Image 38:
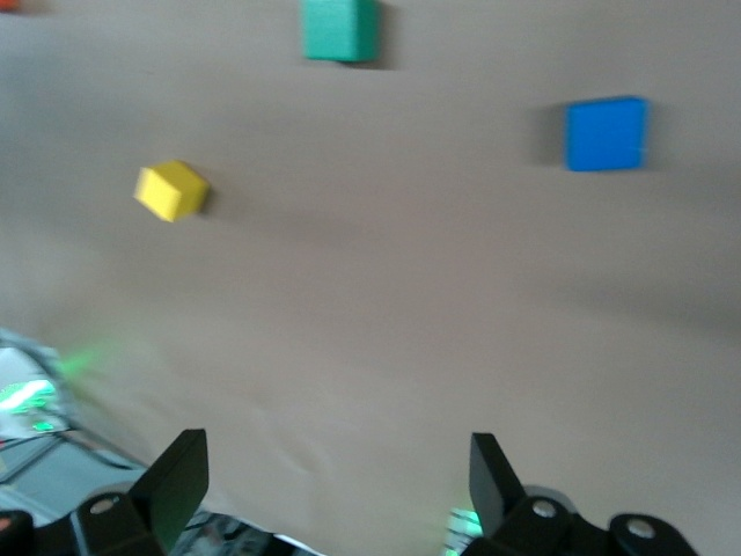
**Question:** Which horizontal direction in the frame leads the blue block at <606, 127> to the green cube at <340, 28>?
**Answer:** left

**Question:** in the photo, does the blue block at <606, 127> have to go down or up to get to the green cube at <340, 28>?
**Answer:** up

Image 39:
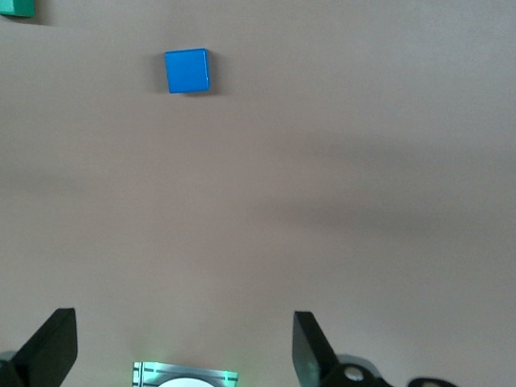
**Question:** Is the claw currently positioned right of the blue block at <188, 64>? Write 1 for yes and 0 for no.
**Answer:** 1

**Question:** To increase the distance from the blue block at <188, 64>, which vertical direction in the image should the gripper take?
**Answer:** down

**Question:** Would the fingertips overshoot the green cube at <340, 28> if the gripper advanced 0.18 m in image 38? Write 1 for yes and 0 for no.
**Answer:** 0

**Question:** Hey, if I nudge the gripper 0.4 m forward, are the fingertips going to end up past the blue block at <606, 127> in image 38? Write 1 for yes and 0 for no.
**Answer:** 1

